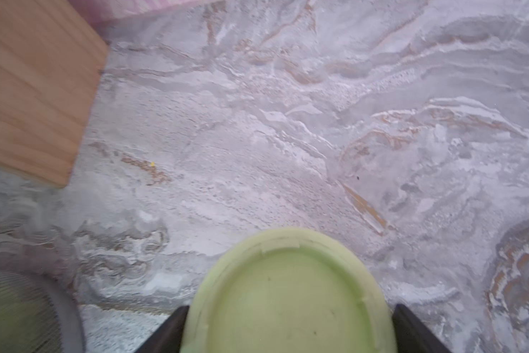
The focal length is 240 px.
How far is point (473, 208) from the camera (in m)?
0.20
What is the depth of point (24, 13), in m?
0.24
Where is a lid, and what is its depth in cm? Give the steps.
Position in the image: (288, 334)
Edges: (188, 314), (389, 314)
Size in the image = 389 − 188 = 201 px
Physical size ≈ 7.8 cm
Depth = focal length × physical size / size in the image = 240 × 7.8 / 201 = 9.3 cm
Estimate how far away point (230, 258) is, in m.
0.10
